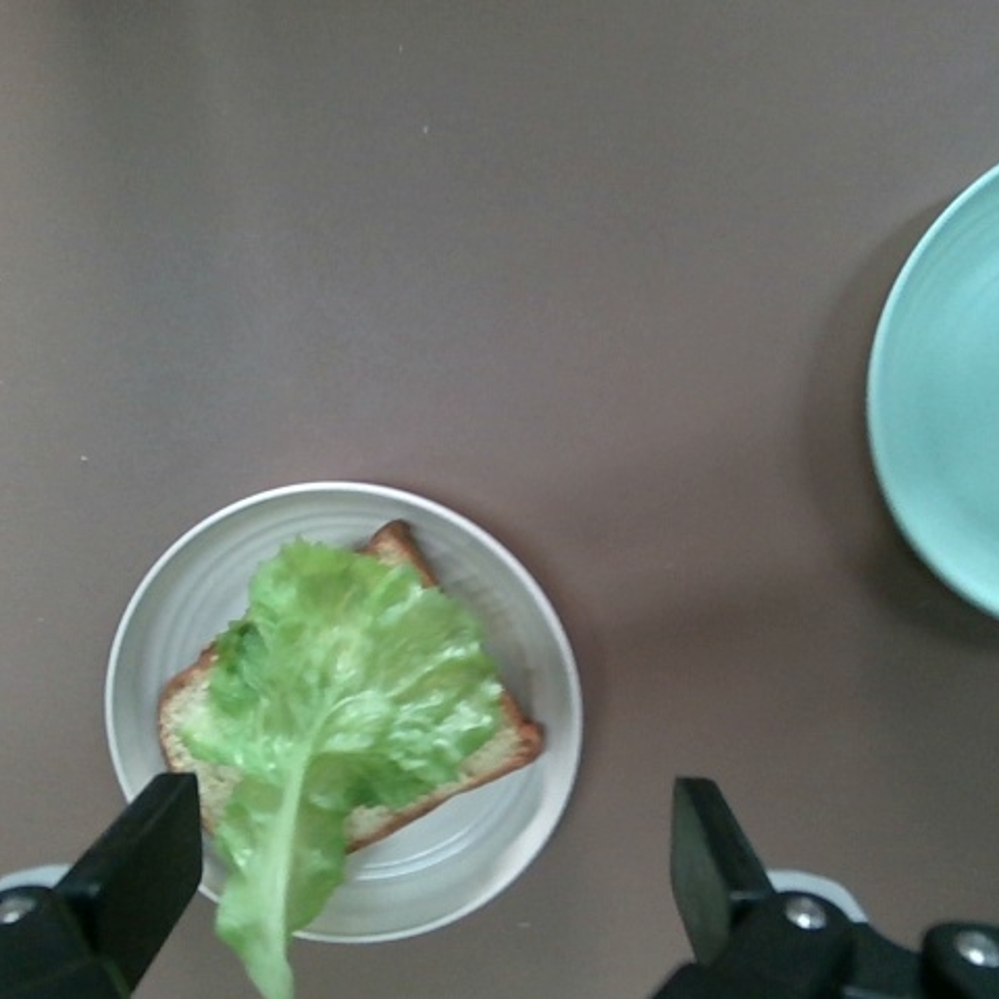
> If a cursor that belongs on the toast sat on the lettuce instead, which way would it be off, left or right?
left
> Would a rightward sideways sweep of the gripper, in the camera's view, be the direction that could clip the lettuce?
no
